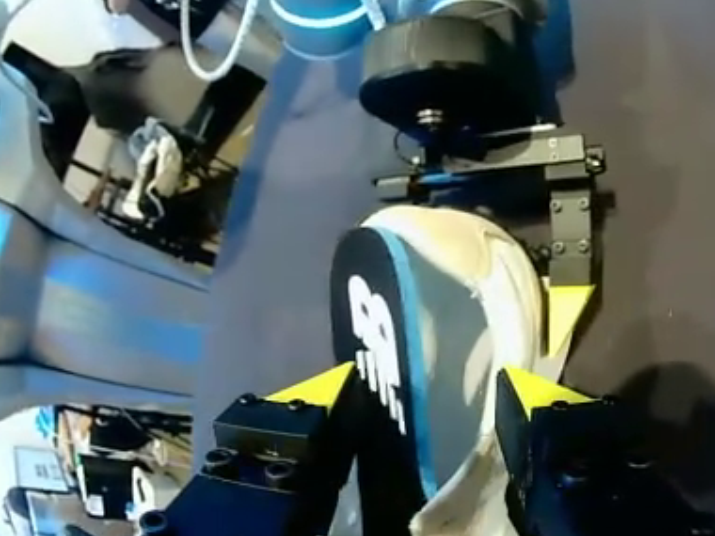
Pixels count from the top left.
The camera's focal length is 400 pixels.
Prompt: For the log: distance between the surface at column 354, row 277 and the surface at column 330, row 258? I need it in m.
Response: 0.204m

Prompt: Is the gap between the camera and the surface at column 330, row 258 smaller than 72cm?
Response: yes

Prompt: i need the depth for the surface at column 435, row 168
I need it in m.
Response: 0.210m

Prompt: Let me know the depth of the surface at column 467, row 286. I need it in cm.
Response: 13.4cm

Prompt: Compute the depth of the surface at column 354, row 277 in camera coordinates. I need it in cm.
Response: 13.6cm

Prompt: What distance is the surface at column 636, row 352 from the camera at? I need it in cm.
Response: 16.7cm

